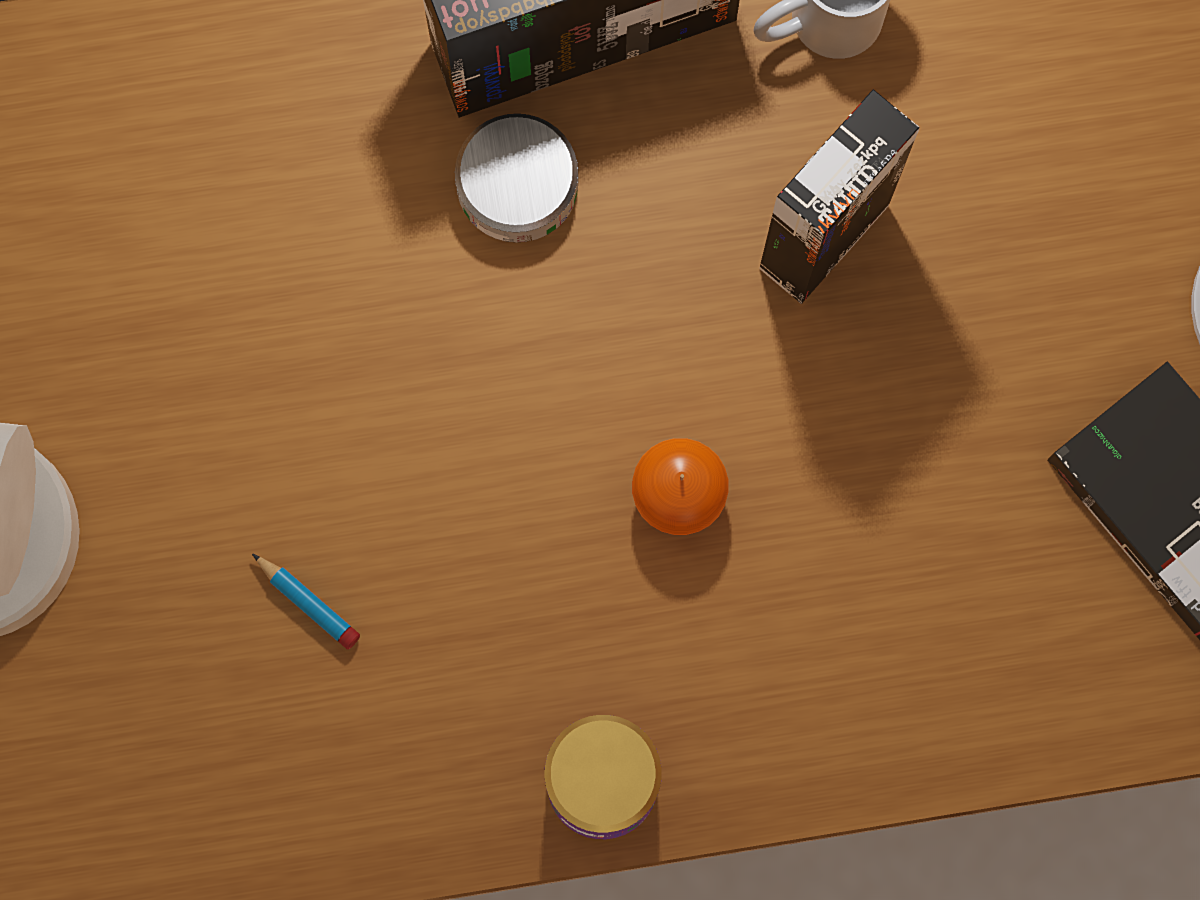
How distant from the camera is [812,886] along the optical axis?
260.7cm

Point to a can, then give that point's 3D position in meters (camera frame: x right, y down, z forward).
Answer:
(602, 776), at (0.002, 0.205, 1.642)

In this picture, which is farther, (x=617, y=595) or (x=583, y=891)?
(x=583, y=891)

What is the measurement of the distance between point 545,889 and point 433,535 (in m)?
0.909

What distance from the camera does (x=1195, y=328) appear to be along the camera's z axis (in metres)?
1.802

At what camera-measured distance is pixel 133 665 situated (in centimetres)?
176.5

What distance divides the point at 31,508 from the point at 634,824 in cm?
43.7

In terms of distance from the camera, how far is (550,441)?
5.887ft

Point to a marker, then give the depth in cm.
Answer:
(309,603), 175.9 cm

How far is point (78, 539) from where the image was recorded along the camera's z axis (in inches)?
69.89

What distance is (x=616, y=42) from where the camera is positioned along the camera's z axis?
71.00 inches

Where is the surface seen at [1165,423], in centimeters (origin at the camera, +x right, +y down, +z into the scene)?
(38.3, -1.8, 176.9)

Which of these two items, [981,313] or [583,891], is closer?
[981,313]

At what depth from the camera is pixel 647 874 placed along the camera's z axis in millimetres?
2609

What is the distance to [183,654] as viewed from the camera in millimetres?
1766

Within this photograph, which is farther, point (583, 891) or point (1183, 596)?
point (583, 891)

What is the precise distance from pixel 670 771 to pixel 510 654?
13.4 cm

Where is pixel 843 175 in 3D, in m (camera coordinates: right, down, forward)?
(0.153, -0.173, 1.645)

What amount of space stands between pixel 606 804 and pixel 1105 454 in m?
0.422
